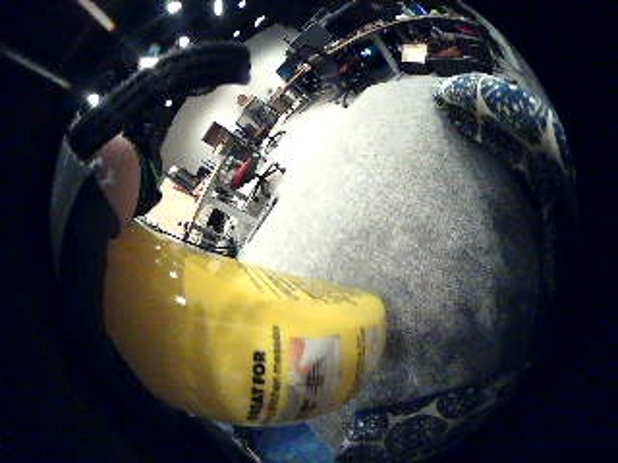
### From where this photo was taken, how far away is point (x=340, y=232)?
131 millimeters.

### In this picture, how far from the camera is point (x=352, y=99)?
1414 millimeters.

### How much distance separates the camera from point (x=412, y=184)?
100 millimeters.

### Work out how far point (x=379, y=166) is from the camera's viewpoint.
130 millimeters.

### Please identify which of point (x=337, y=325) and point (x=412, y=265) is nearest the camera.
Point (x=337, y=325).

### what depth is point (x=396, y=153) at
122 millimeters.

